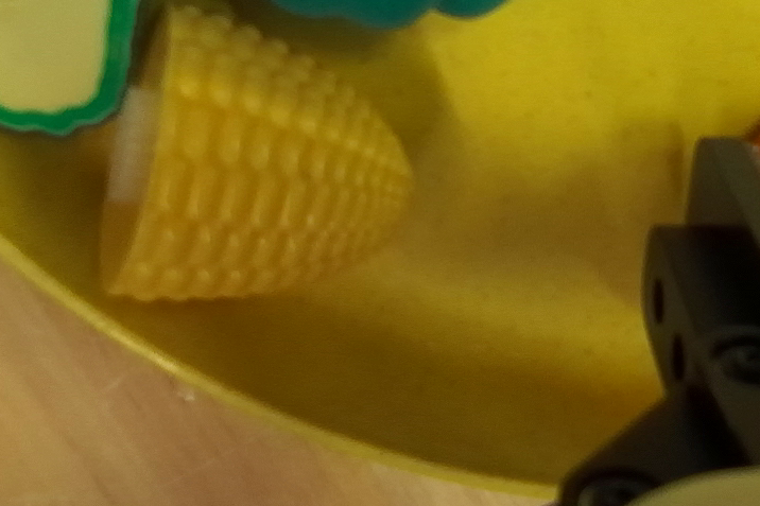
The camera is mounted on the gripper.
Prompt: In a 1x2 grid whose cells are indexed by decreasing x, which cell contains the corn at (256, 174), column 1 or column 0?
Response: column 1

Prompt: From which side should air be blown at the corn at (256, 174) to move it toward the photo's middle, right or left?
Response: left

